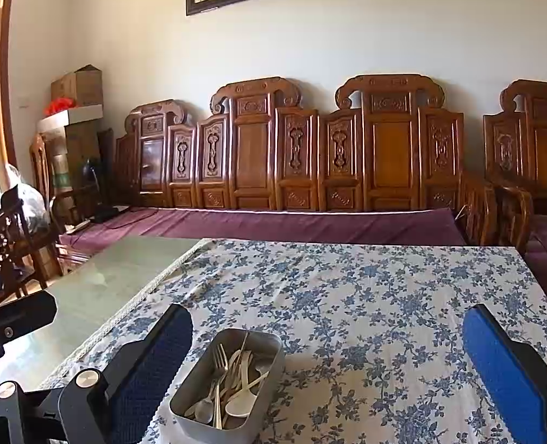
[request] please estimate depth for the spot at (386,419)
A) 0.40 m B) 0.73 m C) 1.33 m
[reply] A)
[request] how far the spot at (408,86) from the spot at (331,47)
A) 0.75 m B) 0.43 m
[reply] B)
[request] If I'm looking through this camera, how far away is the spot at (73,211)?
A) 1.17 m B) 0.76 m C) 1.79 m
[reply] C)
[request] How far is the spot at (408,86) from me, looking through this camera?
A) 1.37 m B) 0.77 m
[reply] A)
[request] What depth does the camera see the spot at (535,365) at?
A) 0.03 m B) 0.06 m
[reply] B)
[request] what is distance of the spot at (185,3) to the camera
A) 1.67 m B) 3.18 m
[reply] A)
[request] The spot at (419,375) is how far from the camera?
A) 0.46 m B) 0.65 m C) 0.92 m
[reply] A)
